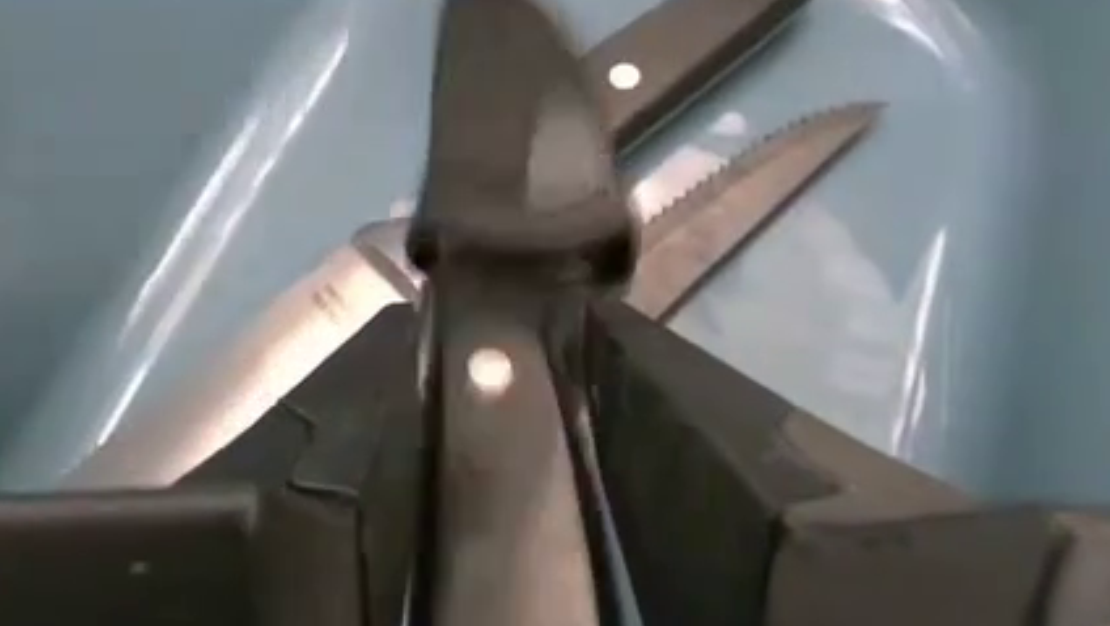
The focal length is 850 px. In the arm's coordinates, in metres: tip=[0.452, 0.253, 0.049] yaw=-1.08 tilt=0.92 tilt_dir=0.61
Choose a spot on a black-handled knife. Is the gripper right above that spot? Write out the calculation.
Black-handled knife: pixel (498, 137)
Spot straight below the gripper: (515, 342)
Error right in the image ≈ 0.000 m
Error up in the image ≈ 0.027 m
Image right, in the arm's axes = (cos(yaw), sin(yaw)) = (cos(-1.08), sin(-1.08)) = (0.471, -0.882)
Image up, in the arm's axes = (-sin(yaw), cos(yaw)) = (0.882, 0.471)
Move = error right × image right + error up × image up = 0.000 × (0.471, -0.882) + 0.027 × (0.882, 0.471) = (0.024, 0.013) m
Goal = tip + move = (0.452, 0.253) + (0.024, 0.013) = (0.476, 0.266) m
Distance to move = √(0.024² + 0.013²) = 0.027 m
Lined up (within 0.02 m)? 0.027 ≥ 0.02, so no
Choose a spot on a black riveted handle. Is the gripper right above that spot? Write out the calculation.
Black riveted handle: pixel (718, 6)
Spot straight below the gripper: (515, 342)
Error right in the image ≈ 0.043 m
Error up in the image ≈ 0.083 m
Image right, in the arm's axes = (cos(yaw), sin(yaw)) = (cos(-1.08), sin(-1.08)) = (0.471, -0.882)
Image up, in the arm's axes = (-sin(yaw), cos(yaw)) = (0.882, 0.471)
Move = error right × image right + error up × image up = 0.043 × (0.471, -0.882) + 0.083 × (0.882, 0.471) = (0.093, 0.001) m
Goal = tip + move = (0.452, 0.253) + (0.093, 0.001) = (0.545, 0.254) m
Distance to move = √(0.093² + 0.001²) = 0.093 m
Lined up (within 0.02 m)? 0.093 ≥ 0.02, so no
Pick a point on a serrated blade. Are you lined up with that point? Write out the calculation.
Serrated blade: pixel (773, 161)
Spot straight below the gripper: (515, 342)
Error right in the image ≈ 0.051 m
Error up in the image ≈ 0.052 m
Image right, in the arm's axes = (cos(yaw), sin(yaw)) = (cos(-1.08), sin(-1.08)) = (0.471, -0.882)
Image up, in the arm's axes = (-sin(yaw), cos(yaw)) = (0.882, 0.471)
Move = error right × image right + error up × image up = 0.051 × (0.471, -0.882) + 0.052 × (0.882, 0.471) = (0.070, -0.020) m
Goal = tip + move = (0.452, 0.253) + (0.070, -0.020) = (0.522, 0.233) m
Distance to move = √(0.070² + (-0.020)²) = 0.073 m
Lined up (within 0.02 m)? 0.073 ≥ 0.02, so no
